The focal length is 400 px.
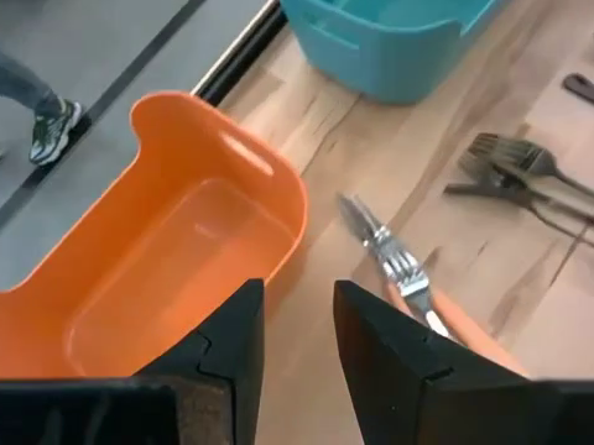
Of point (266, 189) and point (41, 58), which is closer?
point (266, 189)

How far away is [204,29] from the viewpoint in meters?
1.65

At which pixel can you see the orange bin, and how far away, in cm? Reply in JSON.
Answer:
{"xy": [161, 272], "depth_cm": 38.5}

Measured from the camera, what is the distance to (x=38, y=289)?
0.34m

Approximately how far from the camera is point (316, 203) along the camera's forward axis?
0.39 meters

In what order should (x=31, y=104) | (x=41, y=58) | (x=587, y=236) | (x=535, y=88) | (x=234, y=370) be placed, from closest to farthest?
1. (x=234, y=370)
2. (x=587, y=236)
3. (x=535, y=88)
4. (x=31, y=104)
5. (x=41, y=58)

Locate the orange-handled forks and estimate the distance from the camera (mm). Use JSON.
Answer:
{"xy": [408, 284], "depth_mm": 338}

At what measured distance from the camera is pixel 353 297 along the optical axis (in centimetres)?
9.3

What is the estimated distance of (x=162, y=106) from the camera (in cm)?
31.6

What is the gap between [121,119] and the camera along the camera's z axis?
5.113 feet

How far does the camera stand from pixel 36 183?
1524 mm

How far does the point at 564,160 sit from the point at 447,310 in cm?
17.0

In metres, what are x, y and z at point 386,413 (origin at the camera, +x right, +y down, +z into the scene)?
(0.016, 0.034, 0.073)

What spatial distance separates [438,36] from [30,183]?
1708 mm

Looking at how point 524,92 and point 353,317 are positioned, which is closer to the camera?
point 353,317

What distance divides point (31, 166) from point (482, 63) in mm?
1722

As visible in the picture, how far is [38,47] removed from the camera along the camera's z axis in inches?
70.36

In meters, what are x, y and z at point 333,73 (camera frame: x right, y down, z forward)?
(0.036, -0.150, 0.408)

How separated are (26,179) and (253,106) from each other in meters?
1.53
